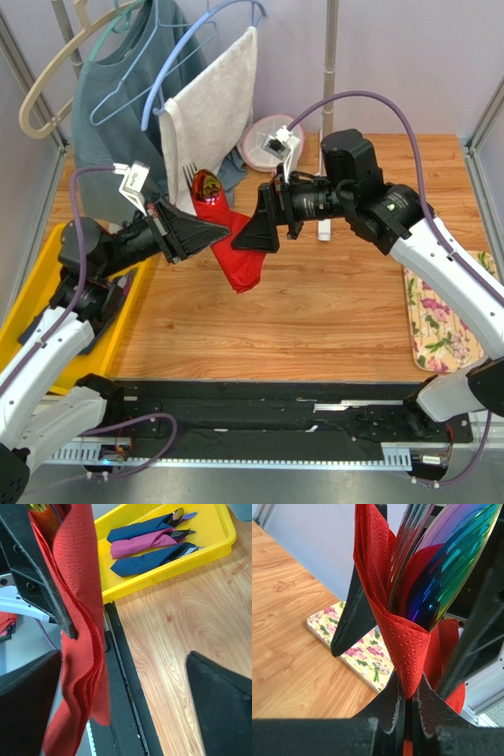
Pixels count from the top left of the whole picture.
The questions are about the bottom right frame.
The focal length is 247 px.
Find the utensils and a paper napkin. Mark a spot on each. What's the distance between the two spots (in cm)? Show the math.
Utensils: pixel (443, 566), depth ≈ 11.1 cm
Paper napkin: pixel (395, 635), depth ≈ 10.1 cm
Offset in the image plane ≈ 3.8 cm
Depth offset = 11.1 − 10.1 = 1.0 cm
Straight-line distance = √(offset in the image plane² + depth offset²) = √(3.8² + 1.0²) = 3.9 cm
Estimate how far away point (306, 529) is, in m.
0.814
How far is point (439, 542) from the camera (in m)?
0.109
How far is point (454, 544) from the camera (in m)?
0.107
